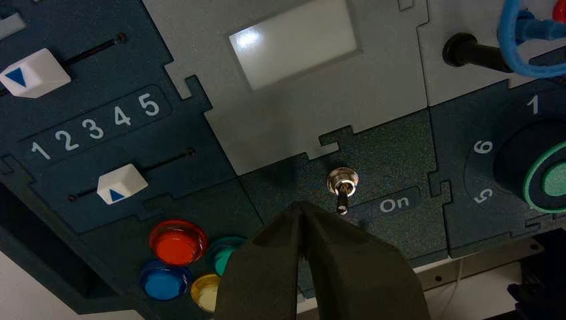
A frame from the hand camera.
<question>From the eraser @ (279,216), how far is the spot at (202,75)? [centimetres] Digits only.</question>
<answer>Not in view.</answer>
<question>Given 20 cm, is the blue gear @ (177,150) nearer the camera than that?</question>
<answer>Blue gear not found.</answer>
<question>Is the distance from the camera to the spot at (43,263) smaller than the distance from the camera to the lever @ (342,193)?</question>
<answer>No.</answer>
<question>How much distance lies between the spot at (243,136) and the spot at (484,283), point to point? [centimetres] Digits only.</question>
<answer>46.0</answer>
